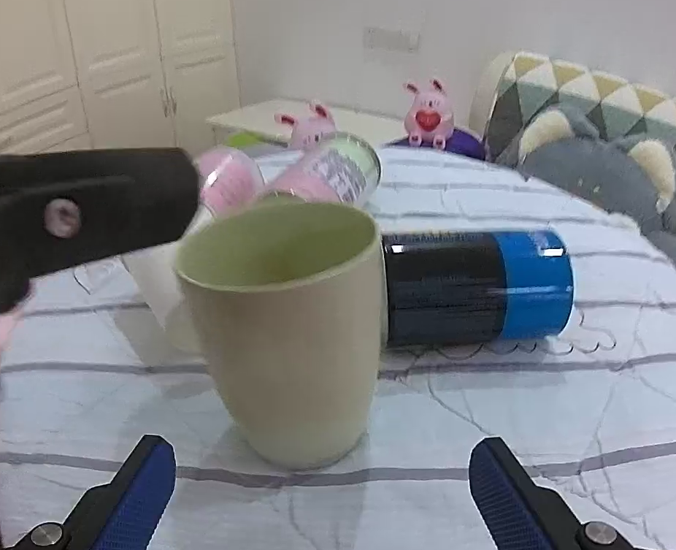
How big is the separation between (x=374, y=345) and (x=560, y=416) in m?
0.12

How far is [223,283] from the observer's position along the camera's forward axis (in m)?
0.19

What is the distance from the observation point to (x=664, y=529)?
144mm

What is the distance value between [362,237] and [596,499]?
160 millimetres

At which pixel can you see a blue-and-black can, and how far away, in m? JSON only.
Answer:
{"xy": [474, 289], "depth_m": 0.224}

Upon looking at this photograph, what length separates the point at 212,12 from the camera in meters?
1.80

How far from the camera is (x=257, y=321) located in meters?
0.14

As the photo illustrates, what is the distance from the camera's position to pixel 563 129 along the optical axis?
2.765 ft

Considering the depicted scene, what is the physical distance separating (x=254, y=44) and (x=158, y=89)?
475 mm

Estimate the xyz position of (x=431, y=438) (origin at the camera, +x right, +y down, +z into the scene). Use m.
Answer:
(0.045, 0.077, 0.201)

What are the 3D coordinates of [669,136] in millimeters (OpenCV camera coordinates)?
(716, -324, 752)

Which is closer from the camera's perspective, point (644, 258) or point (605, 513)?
point (605, 513)

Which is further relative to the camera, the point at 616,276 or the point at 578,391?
the point at 616,276

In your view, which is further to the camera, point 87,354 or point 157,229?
point 87,354

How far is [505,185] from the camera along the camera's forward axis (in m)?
0.45

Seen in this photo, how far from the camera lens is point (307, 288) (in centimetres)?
13.5

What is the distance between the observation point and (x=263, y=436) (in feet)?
0.58

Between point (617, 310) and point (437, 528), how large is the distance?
21.3 centimetres
